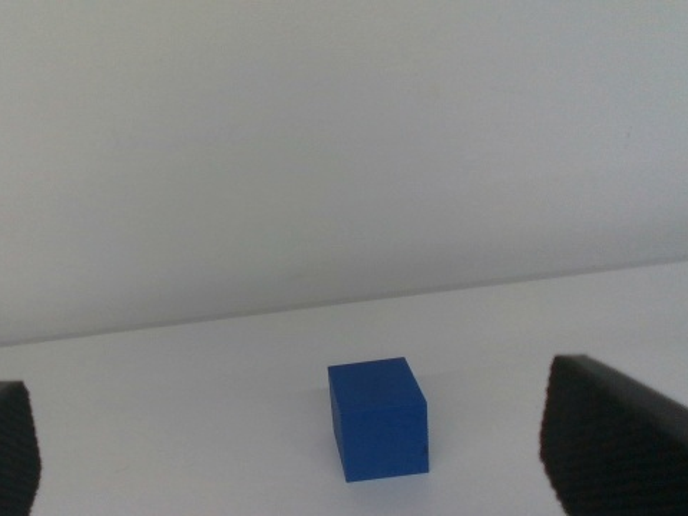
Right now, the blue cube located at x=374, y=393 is 27.4 centimetres from the gripper tips.
